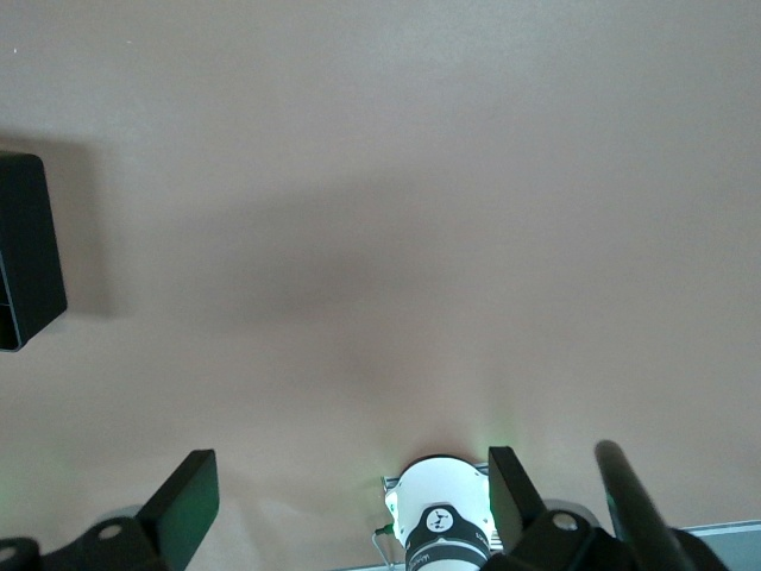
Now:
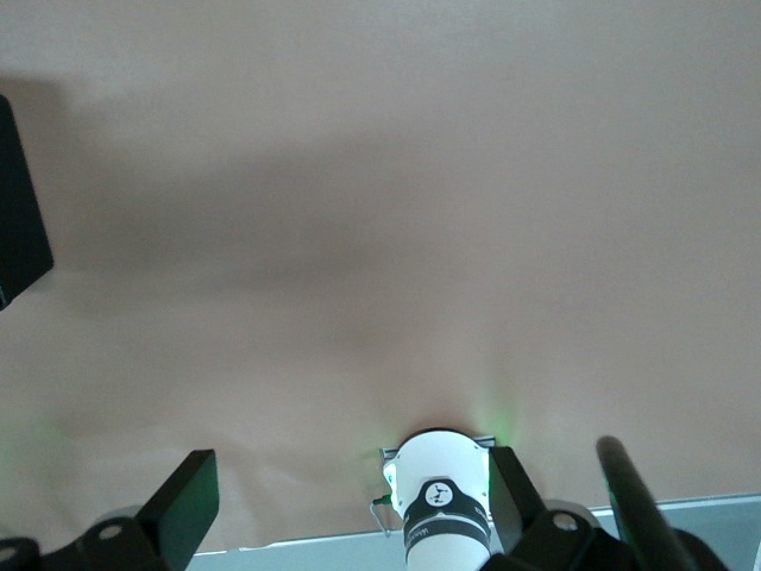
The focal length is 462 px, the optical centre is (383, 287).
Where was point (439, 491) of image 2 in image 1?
[440, 517]
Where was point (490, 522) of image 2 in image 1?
[492, 545]
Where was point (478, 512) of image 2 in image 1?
[479, 537]
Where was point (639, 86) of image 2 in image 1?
[613, 121]
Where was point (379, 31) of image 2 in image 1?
[372, 78]
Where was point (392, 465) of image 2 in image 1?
[394, 493]
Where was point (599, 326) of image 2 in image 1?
[592, 349]
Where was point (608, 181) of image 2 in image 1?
[591, 209]
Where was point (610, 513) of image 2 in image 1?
hidden
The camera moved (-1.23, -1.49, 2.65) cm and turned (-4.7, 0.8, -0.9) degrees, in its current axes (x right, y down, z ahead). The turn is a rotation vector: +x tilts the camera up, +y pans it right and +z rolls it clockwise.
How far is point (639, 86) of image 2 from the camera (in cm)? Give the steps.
Match in image 1: (613, 121)
Lens distortion: small
Without the rotation = (613, 121) rotated by (4.7, -0.8, 0.9) degrees = (615, 82)
Disparity in x = 615 − 639 = -24 px
Pixels from centre = 615 − 383 = 232 px
Depth = (focal length × move right − pixels from centre × move ahead) / disparity = (462 × (-1.23) − 232 × 2.65) / (-24) = (-568.26 − 614.8) / (-24) = -1183.06 / (-24) = 49.3 cm
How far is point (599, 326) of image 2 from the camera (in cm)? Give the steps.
Match in image 1: (592, 349)
Lens distortion: small
Without the rotation = (592, 349) rotated by (4.7, -0.8, 0.9) degrees = (582, 314)
Disparity in x = 582 − 599 = -17 px
Pixels from centre = 582 − 383 = 199 px
Depth = (focal length × move right − pixels from centre × move ahead) / disparity = (462 × (-1.23) − 199 × 2.65) / (-17) = (-568.26 − 527.35) / (-17) = -1095.61 / (-17) = 64.4 cm
